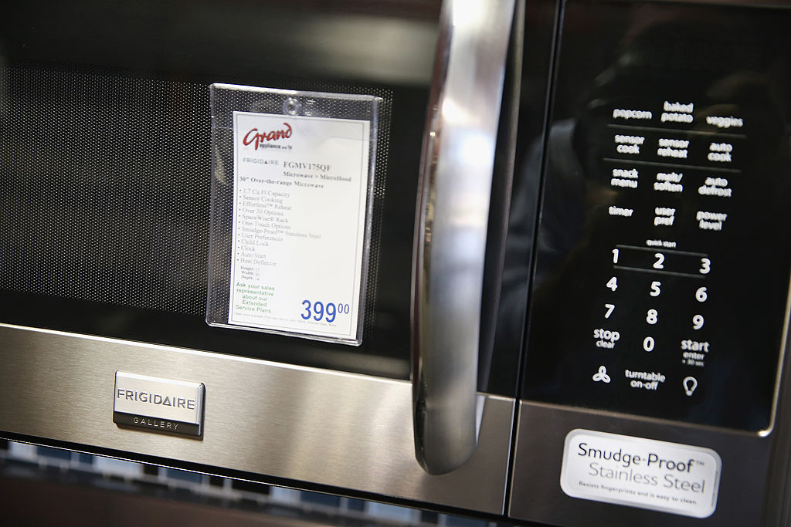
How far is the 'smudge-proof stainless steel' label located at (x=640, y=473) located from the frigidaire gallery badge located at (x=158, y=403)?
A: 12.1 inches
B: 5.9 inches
A
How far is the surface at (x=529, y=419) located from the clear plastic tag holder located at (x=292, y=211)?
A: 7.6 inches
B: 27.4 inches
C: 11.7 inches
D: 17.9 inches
A
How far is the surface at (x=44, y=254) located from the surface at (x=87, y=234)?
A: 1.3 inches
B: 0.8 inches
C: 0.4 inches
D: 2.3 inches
A
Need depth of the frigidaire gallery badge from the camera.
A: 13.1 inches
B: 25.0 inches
B
